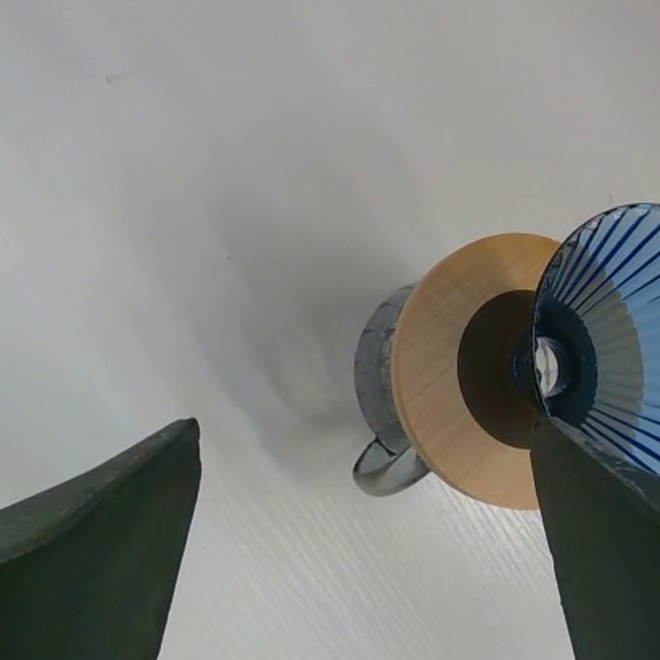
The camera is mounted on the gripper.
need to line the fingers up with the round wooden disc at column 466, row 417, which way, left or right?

right

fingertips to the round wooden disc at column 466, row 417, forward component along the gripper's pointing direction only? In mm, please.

67 mm

